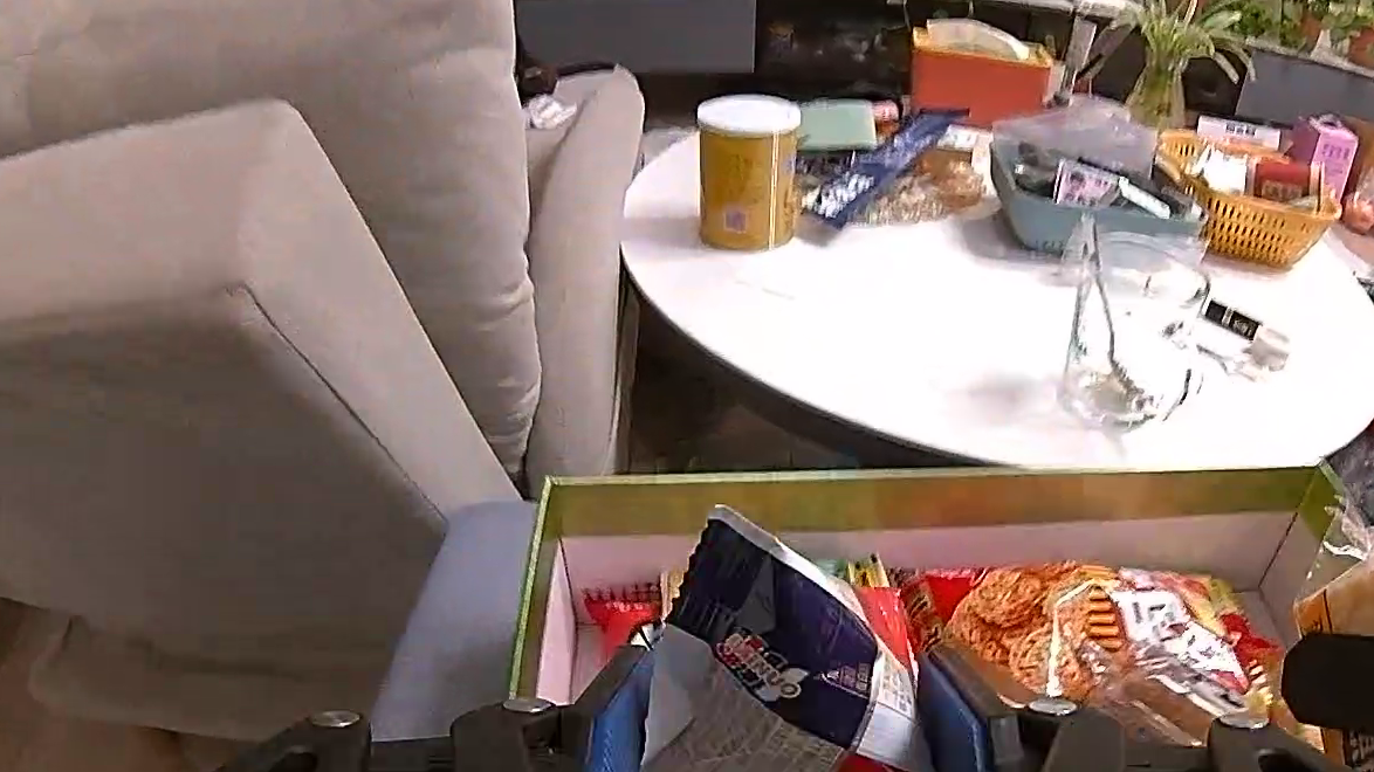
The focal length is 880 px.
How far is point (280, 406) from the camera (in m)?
0.255
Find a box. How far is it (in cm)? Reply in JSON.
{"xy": [899, 501], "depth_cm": 26.9}
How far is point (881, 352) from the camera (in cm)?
61.4
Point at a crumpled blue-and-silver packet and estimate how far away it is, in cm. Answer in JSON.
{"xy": [781, 676], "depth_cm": 12.6}
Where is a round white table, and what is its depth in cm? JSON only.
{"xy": [955, 345], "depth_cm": 62.9}
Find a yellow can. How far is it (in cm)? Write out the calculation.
Location: (744, 170)
Edge pixels: (699, 173), (796, 173)
Size in the image = 796 − 699 = 97 px
Actual size ≈ 8.0 cm
Distance = focal length × actual size ÷ size in the image = 880 × 8.0 ÷ 97 = 72.6 cm
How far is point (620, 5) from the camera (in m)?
1.867
